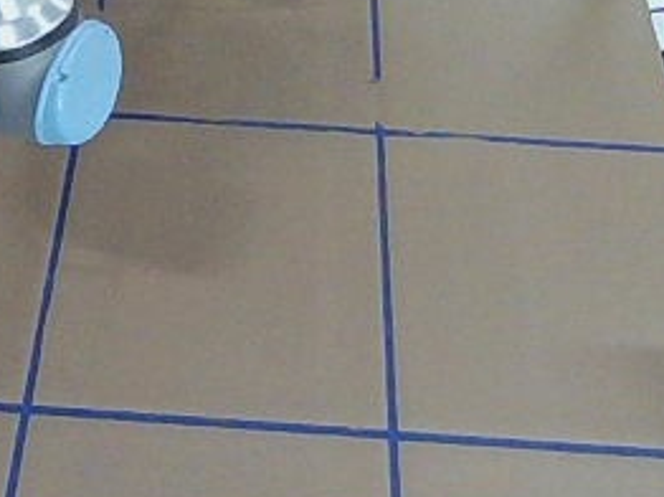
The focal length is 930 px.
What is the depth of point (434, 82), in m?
1.286
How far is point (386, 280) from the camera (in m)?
1.112
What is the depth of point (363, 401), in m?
1.026
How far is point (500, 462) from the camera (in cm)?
98.8
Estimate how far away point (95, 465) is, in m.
0.985
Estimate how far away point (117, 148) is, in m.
1.220
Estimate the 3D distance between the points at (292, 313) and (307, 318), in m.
0.019
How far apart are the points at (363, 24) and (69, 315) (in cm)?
59.9
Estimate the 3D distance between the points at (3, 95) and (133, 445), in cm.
41.5
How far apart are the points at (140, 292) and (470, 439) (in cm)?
40.1
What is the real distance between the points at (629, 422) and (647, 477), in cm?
6.0
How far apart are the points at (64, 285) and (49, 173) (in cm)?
16.1
